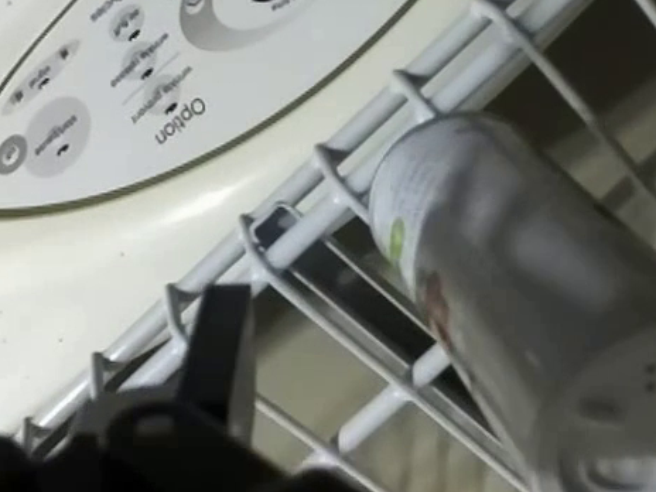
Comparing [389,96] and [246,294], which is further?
[389,96]

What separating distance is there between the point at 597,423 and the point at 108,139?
309 millimetres

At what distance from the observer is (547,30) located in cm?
22.0

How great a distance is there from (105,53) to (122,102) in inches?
1.10

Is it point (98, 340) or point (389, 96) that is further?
point (98, 340)

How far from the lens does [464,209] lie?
18.7 cm

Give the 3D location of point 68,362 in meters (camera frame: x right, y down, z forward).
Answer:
(-0.114, 0.051, 0.460)

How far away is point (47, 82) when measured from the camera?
448 mm

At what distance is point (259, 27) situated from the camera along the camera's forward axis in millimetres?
404

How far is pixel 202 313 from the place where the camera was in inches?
5.65

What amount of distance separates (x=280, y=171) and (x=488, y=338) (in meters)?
0.231

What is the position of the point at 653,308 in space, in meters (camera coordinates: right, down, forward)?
(0.046, 0.009, 0.147)

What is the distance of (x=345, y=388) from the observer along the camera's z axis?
26.2cm

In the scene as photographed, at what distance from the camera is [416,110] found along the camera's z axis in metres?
0.223

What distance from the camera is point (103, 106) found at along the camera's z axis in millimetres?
428

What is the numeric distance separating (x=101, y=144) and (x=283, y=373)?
202 millimetres

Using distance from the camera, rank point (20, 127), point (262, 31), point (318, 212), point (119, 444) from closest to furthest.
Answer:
point (119, 444)
point (318, 212)
point (262, 31)
point (20, 127)

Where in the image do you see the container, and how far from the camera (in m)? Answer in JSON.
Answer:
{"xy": [550, 315], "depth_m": 0.155}
